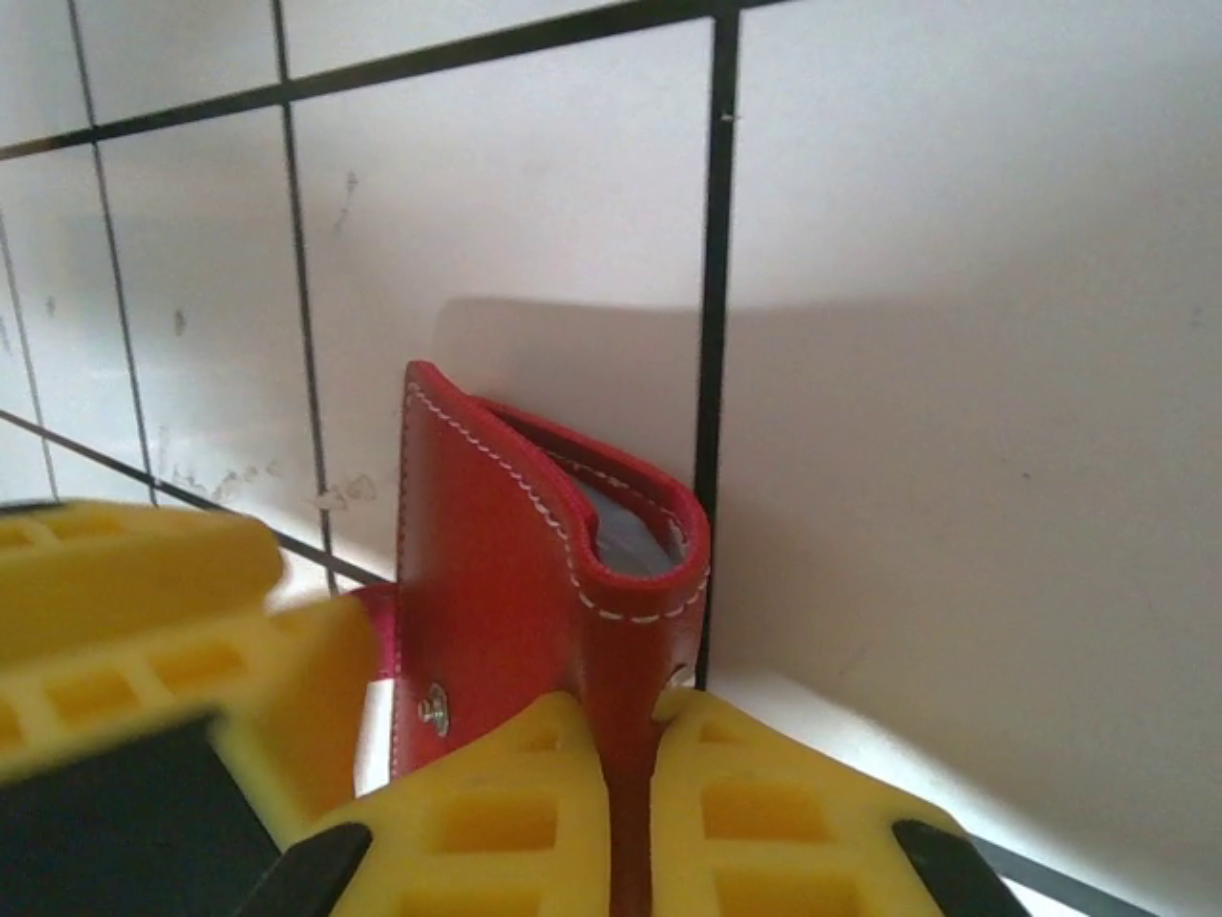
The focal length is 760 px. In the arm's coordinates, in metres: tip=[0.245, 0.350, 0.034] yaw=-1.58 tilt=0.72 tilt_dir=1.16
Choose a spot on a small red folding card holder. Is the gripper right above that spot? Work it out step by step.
Small red folding card holder: at (545, 574)
Where the gripper would land: (724, 674)
Error right in the picture ≈ -0.009 m
Error up in the picture ≈ 0.022 m
Picture right, in the arm's axes = (cos(yaw), sin(yaw)) = (cos(-1.58), sin(-1.58)) = (-0.009, -1.000)
Picture up, in the arm's axes = (-sin(yaw), cos(yaw)) = (1.000, -0.009)
Move = error right × picture right + error up × picture up = -0.009 × (-0.009, -1.000) + 0.022 × (1.000, -0.009) = (0.022, 0.009) m
Target = tip + move = (0.245, 0.350) + (0.022, 0.009) = (0.267, 0.359) m
Distance to move = √(0.022² + 0.009²) = 0.024 m
Lined up (within 0.02 m)? 0.024 ≥ 0.02, so no
